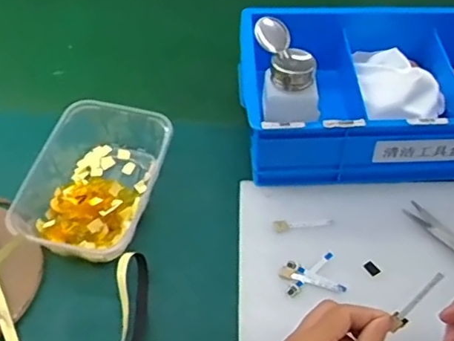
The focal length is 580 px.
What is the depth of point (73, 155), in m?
0.538
